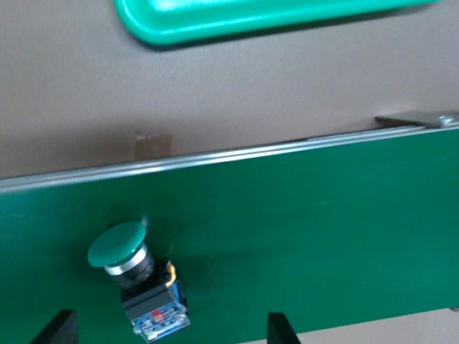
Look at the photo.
What's the image-vertical offset of the green-capped button near 115,247 from the gripper's line in the wrist camera? A rough figure will do. Spell it out.
three centimetres up

How much must you move, and which ways, to put your fingers on the green tray near 158,21? A rough figure will do. Spell it out.
two centimetres to the left, eighteen centimetres up and eight centimetres forward

Must the end effector translate rightward to align with the green-capped button near 115,247? Reply YES or NO.
NO

Along the approach direction, how far is the green-capped button near 115,247 past the fingertips? A rough figure will do. Spell it out.
four centimetres

